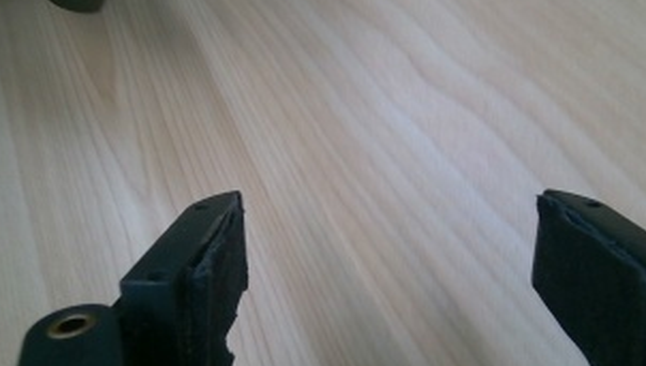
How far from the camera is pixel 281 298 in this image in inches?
5.43

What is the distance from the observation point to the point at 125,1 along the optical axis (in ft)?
0.695

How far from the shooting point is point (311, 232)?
0.147 meters

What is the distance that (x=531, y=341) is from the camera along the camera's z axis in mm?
123

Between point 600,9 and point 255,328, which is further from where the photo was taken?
point 600,9

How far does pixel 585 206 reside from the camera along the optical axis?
0.085 m

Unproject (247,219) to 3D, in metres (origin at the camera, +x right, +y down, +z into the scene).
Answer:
(-0.024, 0.012, 0.150)

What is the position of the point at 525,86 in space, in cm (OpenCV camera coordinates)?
(7.3, -3.5, 16.3)

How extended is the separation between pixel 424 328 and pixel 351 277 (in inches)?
1.00

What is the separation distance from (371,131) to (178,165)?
6.8cm

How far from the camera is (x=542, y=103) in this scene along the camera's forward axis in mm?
158

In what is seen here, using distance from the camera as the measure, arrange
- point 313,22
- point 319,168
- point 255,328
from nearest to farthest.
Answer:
point 255,328, point 319,168, point 313,22

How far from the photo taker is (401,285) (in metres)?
0.135

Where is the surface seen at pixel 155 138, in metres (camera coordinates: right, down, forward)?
(-0.060, -0.016, 0.172)

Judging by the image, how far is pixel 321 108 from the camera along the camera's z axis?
6.66 inches

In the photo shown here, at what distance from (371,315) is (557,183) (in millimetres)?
73

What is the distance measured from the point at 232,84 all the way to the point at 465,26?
93 mm

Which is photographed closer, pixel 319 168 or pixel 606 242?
pixel 606 242

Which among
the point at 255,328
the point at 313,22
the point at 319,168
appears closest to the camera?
the point at 255,328

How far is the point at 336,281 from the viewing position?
138 mm

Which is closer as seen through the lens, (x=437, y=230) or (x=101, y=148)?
(x=437, y=230)

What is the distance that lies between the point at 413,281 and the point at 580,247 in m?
0.062

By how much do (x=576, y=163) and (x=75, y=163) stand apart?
172 millimetres
